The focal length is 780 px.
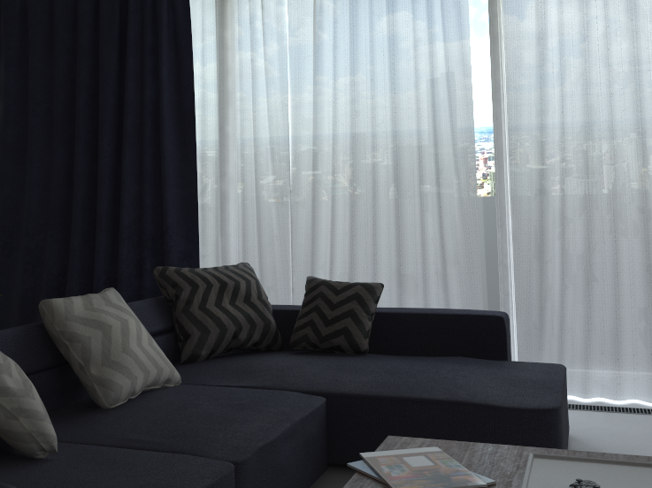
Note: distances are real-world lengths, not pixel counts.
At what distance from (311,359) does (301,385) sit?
0.39 metres

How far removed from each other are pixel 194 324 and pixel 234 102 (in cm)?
171

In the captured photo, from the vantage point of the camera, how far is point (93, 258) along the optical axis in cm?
513

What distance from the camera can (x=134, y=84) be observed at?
194 inches

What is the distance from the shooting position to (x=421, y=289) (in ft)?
14.7

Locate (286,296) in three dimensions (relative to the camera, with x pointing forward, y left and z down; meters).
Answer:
(4.74, 0.24, 0.31)

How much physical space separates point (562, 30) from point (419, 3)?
0.82 m

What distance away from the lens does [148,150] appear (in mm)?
4907

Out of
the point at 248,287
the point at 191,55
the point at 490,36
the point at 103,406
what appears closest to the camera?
the point at 103,406

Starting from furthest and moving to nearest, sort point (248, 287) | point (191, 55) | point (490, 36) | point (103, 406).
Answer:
point (191, 55)
point (490, 36)
point (248, 287)
point (103, 406)

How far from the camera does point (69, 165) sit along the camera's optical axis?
203 inches

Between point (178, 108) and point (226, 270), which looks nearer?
point (226, 270)

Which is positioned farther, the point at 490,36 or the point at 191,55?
the point at 191,55

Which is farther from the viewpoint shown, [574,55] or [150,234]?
[150,234]

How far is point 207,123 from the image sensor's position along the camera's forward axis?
4865mm

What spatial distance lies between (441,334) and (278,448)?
4.73ft

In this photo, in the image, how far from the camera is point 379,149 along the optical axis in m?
4.53

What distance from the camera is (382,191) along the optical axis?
4.55 m

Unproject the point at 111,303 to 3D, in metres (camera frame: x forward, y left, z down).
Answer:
(3.05, 0.83, 0.23)

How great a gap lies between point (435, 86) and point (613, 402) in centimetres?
189

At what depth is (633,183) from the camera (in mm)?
4072

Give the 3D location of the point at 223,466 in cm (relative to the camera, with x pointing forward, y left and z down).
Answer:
(224, 28, 61)

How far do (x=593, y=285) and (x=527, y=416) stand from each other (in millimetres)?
1473
